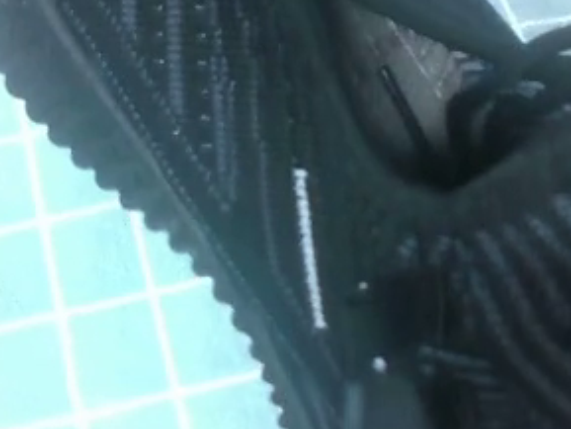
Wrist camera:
Operator: Are the camera and the surface at column 64, row 244 separated by more than 0.3 m? True or false?
Robot: true
Operator: From this vantage point, how far off is the surface at column 214, row 20, in m? Answer in a sentence.
Robot: Its depth is about 0.210 m.
Operator: Along the camera's optical axis, how much farther is the surface at column 20, row 398 than the surface at column 147, row 36, in m? Tell me briefly.
Robot: Around 0.280 m, I think.
